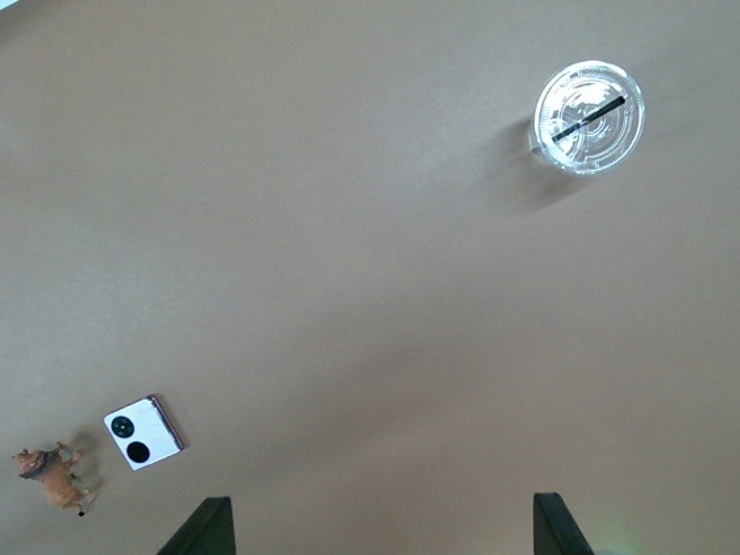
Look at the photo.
**Question:** More than 4 cm wide: is that true of the phone at (142, 433)? Reply YES or NO.
**Answer:** YES

**Question:** Say the depth of the lion statue at (50, 476).
**Answer:** 68 cm

**Question:** What's the depth to the phone at (142, 433)?
**Answer:** 67 cm

